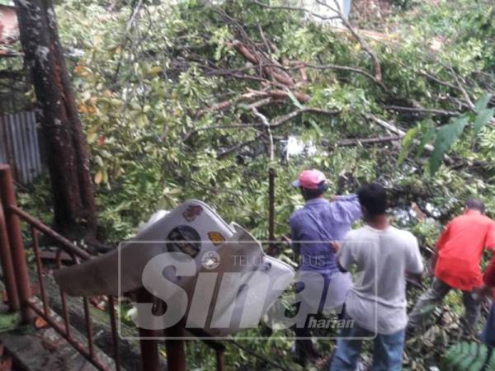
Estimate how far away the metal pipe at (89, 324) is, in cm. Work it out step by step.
Edges: (85, 297), (92, 358)
Real span ~ 27.6 cm
Span in pixels = sqrt((92 - 85)**2 + (358 - 297)**2) = 61 px
Focal length ~ 510 px
Distance = focal length * real span / span in pixels = 510 * 27.6 / 61 = 230.8 cm
